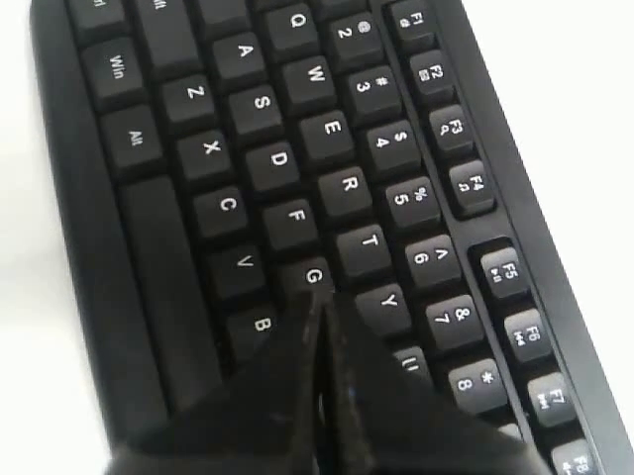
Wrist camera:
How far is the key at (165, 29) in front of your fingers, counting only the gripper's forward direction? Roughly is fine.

7cm

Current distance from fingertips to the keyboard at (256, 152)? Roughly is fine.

7cm

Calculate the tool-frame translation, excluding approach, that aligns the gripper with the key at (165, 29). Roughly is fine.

Left by 5cm, then up by 8cm

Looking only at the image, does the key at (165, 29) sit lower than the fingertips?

No

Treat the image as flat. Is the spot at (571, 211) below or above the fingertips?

Above

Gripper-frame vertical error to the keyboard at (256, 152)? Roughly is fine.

Up by 4cm

